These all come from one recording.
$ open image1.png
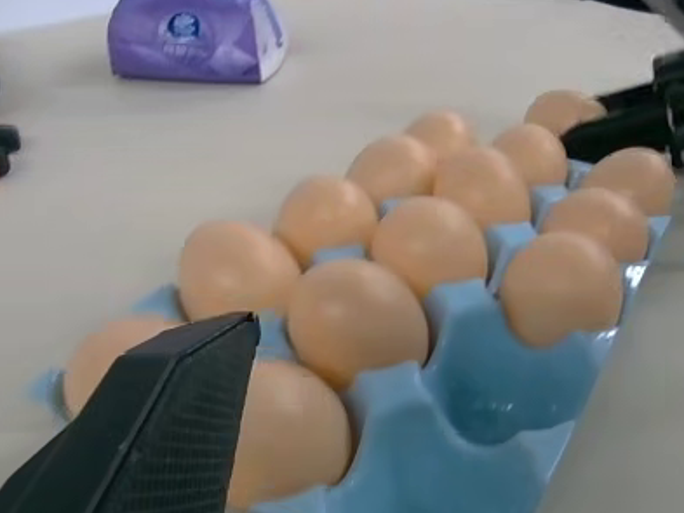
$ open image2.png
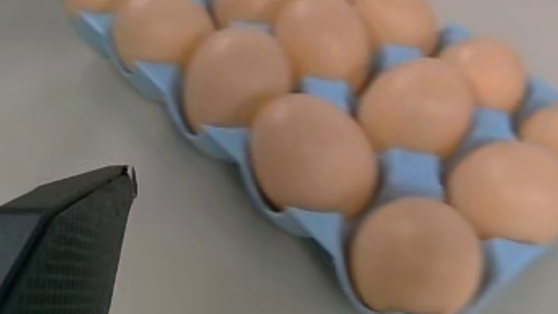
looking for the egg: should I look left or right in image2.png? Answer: right
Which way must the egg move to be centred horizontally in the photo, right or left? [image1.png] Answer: left
